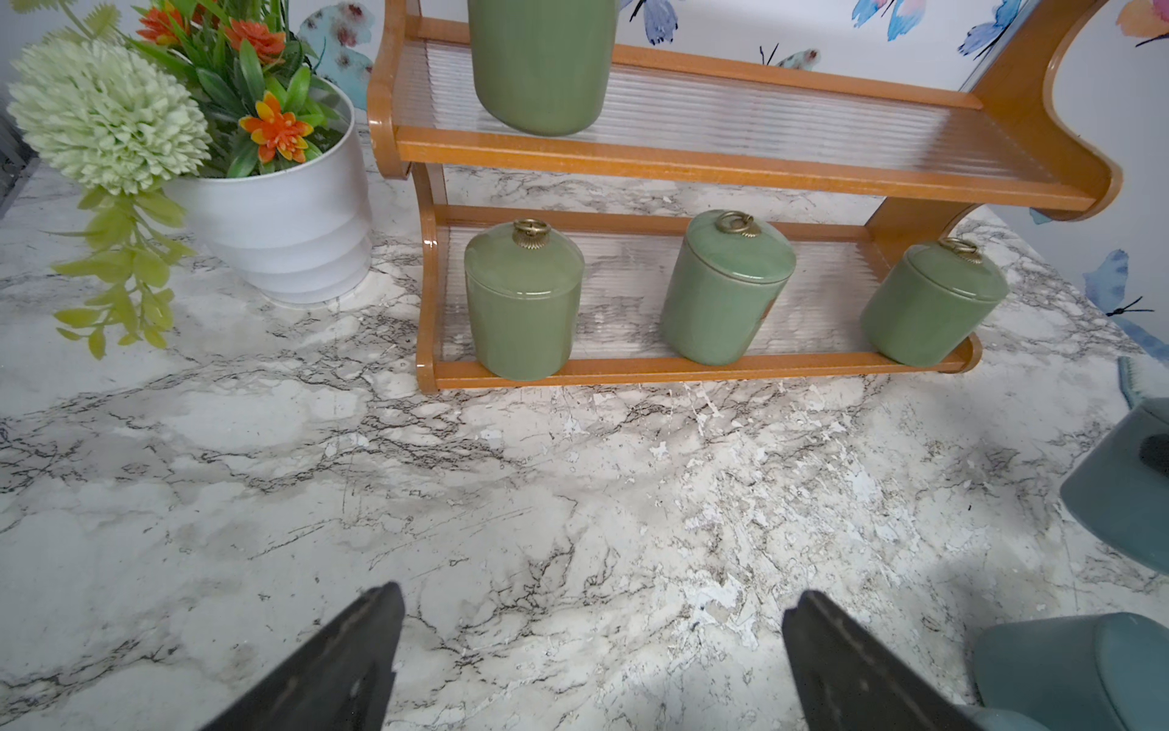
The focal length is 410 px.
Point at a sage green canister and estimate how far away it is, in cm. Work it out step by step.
Location: (521, 260)
Edge pixels: (519, 220), (535, 379)
Span in the image = √((535 - 519)² + (379 - 220)²) = 160 px
Actual span ≈ 9.9 cm
Depth = focal length · actual span / span in the image = 410 · 9.9 / 160 = 25.4 cm
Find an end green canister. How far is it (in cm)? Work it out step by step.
Location: (944, 287)
Edge pixels: (894, 266), (967, 335)
Span in the image = √((967 - 894)² + (335 - 266)²) = 100 px
Actual span ≈ 7.7 cm
Depth = focal length · actual span / span in the image = 410 · 7.7 / 100 = 31.6 cm
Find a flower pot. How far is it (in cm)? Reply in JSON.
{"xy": [286, 224], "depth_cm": 26.0}
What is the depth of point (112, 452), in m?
0.254
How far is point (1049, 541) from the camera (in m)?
0.321
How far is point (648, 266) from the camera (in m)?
0.410
